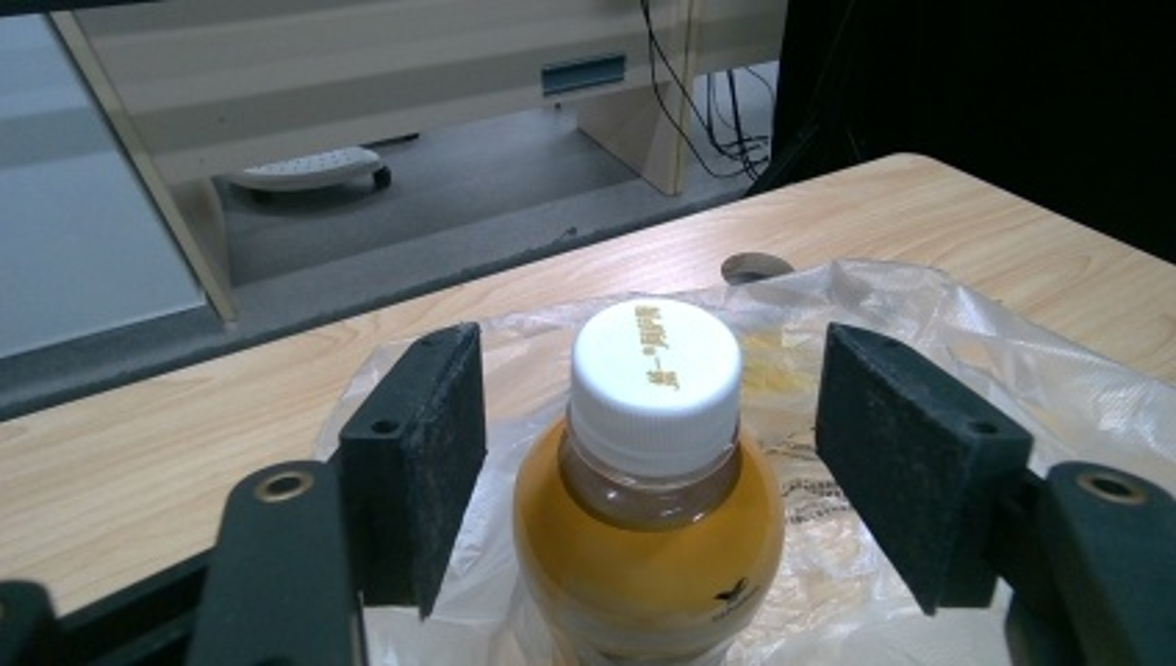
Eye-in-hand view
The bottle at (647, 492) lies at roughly 10.5 cm from the camera.
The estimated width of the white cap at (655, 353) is 2.7 cm.
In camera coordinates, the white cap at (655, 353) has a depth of 10.2 cm.
